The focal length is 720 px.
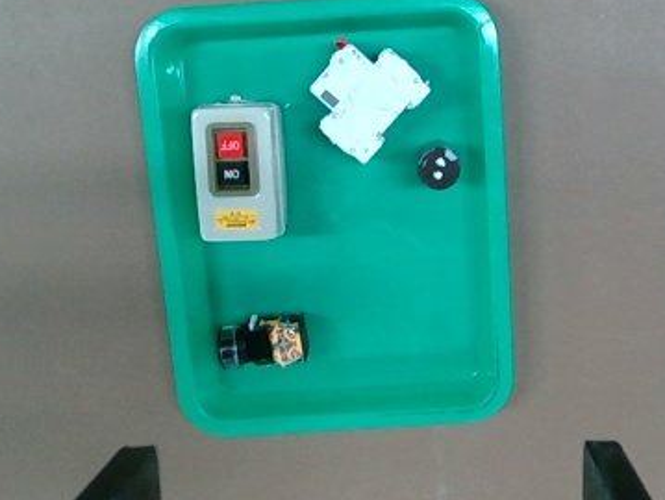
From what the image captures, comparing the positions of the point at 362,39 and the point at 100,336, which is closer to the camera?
the point at 362,39

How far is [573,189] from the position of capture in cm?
54.0

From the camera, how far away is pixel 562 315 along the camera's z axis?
1.863 ft

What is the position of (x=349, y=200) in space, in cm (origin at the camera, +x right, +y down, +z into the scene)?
(1.4, -3.9, 56.3)

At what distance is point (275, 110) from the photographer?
52.1 cm

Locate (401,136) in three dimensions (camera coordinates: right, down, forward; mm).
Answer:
(53, -88, 545)

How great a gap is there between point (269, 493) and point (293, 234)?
22.8 cm

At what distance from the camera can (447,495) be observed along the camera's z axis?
620 millimetres

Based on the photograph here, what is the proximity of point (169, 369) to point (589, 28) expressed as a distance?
0.43 meters

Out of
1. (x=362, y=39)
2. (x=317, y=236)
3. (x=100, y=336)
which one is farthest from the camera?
(x=100, y=336)

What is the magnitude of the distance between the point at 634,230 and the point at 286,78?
0.30 meters

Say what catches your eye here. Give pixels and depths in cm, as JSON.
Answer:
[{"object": "green tray", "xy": [489, 289], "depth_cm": 54.0}]

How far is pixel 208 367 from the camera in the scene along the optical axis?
0.60 meters

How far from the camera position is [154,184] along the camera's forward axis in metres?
0.55

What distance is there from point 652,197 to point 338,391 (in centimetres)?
29.6

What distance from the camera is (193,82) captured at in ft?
1.81

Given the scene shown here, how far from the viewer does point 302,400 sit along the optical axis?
1.959ft

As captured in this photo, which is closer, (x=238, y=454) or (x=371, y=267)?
(x=371, y=267)
